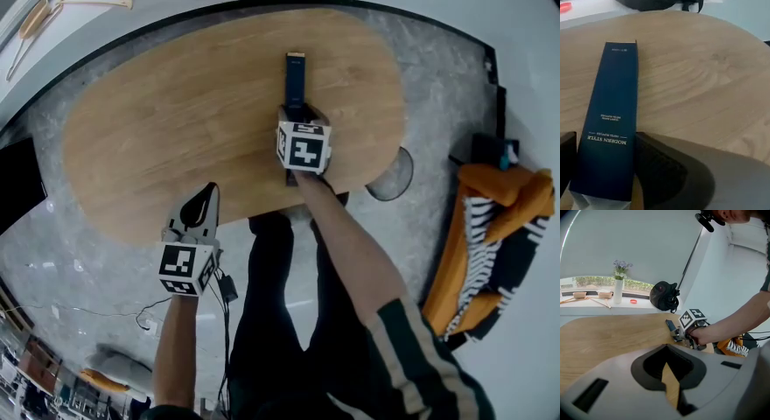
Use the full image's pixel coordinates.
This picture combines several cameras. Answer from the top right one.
Operator: Could you figure out which of pixel (637, 147) and pixel (714, 139) is farther away?
Robot: Pixel (714, 139).
Operator: Based on this photo, what's the distance between the box at (611, 112) and pixel (706, 16)?
Robot: 29.2 cm.
Operator: Depth estimate for the box at (611, 112), please.
Robot: 10.4 cm.
